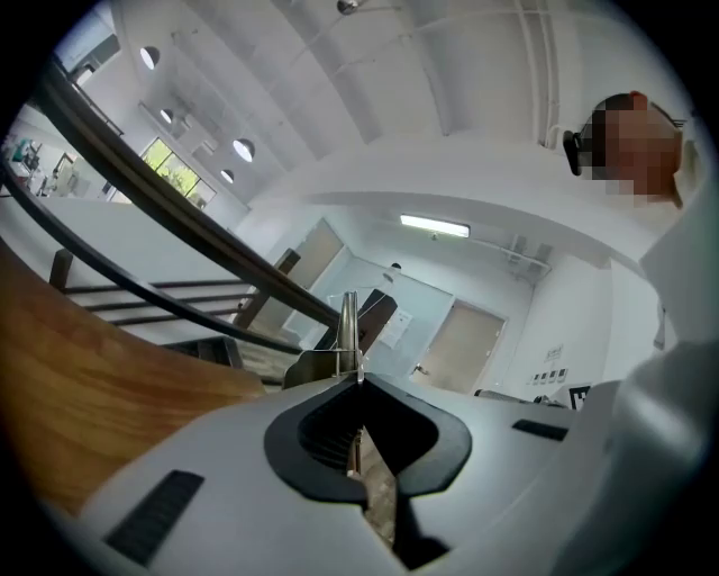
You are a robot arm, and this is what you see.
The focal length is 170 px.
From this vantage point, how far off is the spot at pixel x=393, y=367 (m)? Roughly 2.65m
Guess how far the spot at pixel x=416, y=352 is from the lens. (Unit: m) Roughly 2.60m
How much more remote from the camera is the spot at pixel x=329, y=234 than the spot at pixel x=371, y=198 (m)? Roughly 1.80m
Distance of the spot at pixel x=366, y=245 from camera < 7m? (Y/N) Y
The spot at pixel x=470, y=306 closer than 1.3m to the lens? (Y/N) N
